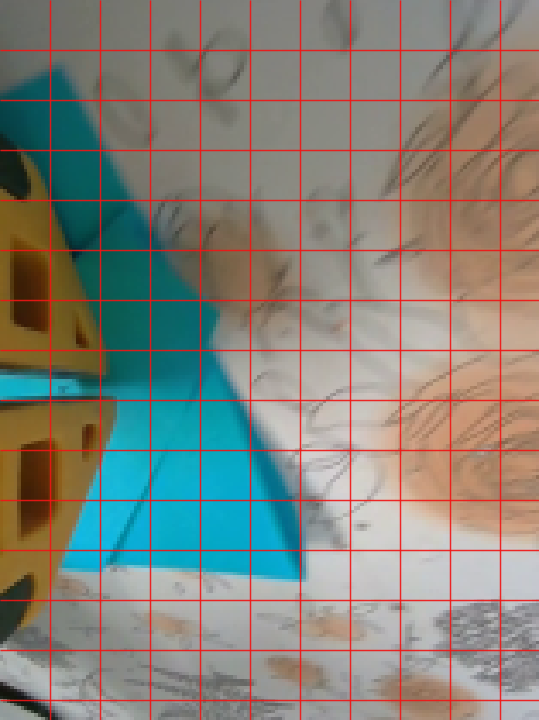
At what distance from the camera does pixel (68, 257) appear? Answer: 7.5 cm
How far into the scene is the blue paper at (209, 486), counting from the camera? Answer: 10.3 cm
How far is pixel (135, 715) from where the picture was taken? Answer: 24.9 cm
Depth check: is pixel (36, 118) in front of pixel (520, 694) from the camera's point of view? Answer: yep
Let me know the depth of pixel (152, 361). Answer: 8.8 cm
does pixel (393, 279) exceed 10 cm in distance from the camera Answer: nope
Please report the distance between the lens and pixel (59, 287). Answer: 7.3 cm
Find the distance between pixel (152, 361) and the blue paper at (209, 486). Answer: 2.9 cm
